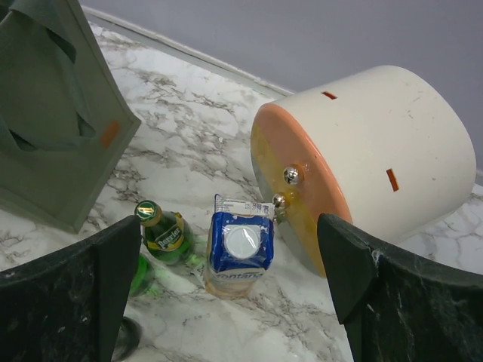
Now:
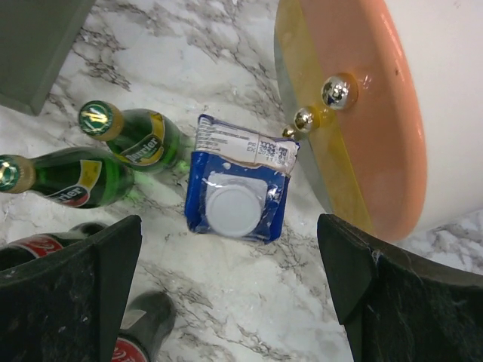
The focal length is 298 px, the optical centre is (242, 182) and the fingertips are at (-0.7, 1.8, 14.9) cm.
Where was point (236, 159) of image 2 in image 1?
[240, 213]
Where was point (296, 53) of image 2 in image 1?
[268, 167]
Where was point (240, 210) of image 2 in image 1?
[246, 240]
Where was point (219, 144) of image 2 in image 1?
[229, 207]
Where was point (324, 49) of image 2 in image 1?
[281, 155]
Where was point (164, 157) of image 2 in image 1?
[182, 246]
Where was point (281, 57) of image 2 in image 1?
[259, 170]
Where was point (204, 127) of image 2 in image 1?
[219, 200]
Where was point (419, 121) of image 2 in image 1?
[336, 182]
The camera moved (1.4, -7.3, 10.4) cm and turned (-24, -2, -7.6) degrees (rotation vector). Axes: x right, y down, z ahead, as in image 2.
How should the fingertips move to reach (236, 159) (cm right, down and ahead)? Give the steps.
Match in image 1: (240, 213)
Lens distortion: small
With the camera's turn undone = (240, 213) rotated by (24, 2, 7.6) degrees = (255, 85)
Disparity in y = 85 − 159 = -74 px
Pixels from centre = 85 − 182 = -97 px
Depth = (focal length × move down − pixels from centre × move ahead) ÷ disparity = (298 × (-7.3) − (-97) × 10.4) ÷ (-74) = (-2175.4 − (-1008.8)) ÷ (-74) = -1166.6 ÷ (-74) = 15.8 cm
Right of the camera = (x − centre x) × depth ÷ focal length = (236 − 242) × 15.8 ÷ 298 = -0.3 cm
Down from the camera = (y − centre y) × depth ÷ focal length = (159 − 182) × 15.8 ÷ 298 = -1.2 cm
From the fingertips = (right, down, depth) − fingertips = (-0.3, -1.2, 15.8) − (-0.7, 1.8, 14.9) = (0.4, -3.0, 0.9) cm
Is that point where the fingertips would close? no
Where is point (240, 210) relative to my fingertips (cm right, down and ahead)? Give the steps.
Match in image 1: (246, 240)
Lens distortion: small
With the camera's turn undone = (246, 240) rotated by (24, 2, 7.6) degrees = (257, 114)
Disparity in y = 114 − 210 = -96 px
Pixels from centre = 114 − 182 = -68 px
Depth = (focal length × move down − pixels from centre × move ahead) ÷ disparity = (298 × (-7.3) − (-68) × 10.4) ÷ (-96) = (-2175.4 − (-707.2)) ÷ (-96) = -1468.2 ÷ (-96) = 15.3 cm
Right of the camera = (x − centre x) × depth ÷ focal length = (240 − 242) × 15.3 ÷ 298 = -0.1 cm
Down from the camera = (y − centre y) × depth ÷ focal length = (210 − 182) × 15.3 ÷ 298 = 1.4 cm
From the fingertips = (right, down, depth) − fingertips = (-0.1, 1.4, 15.3) − (-0.7, 1.8, 14.9) = (0.6, -0.4, 0.4) cm
Is that point where the fingertips would close? maybe
